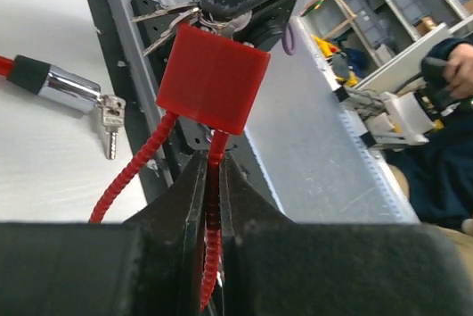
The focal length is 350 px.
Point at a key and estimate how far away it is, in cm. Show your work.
Pixel: (112, 104)
Endpoints: (112, 95), (112, 159)
Size in pixels = 159 - 95 = 64 px
Physical size ≈ 5.0 cm
Depth = focal length * physical size / size in pixels = 350 * 5.0 / 64 = 27.3 cm
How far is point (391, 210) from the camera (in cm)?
61.7
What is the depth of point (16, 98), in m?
0.239
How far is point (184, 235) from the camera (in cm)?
6.2
